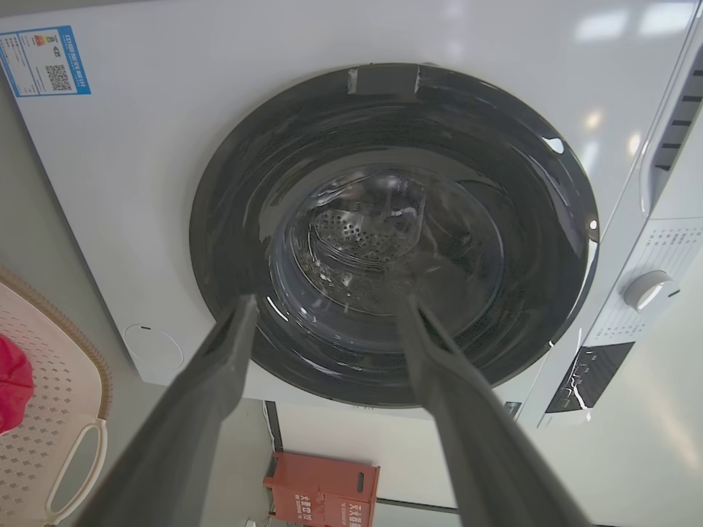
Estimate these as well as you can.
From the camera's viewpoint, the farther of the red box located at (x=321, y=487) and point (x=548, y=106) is the red box located at (x=321, y=487).
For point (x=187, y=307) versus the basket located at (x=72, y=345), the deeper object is point (x=187, y=307).
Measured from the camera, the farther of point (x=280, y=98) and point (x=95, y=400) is point (x=95, y=400).
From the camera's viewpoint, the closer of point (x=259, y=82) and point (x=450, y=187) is point (x=259, y=82).
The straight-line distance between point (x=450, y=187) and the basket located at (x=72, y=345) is 473 mm.
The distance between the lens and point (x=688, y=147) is 390 mm.
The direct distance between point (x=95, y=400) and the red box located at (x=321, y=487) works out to 1634 mm.
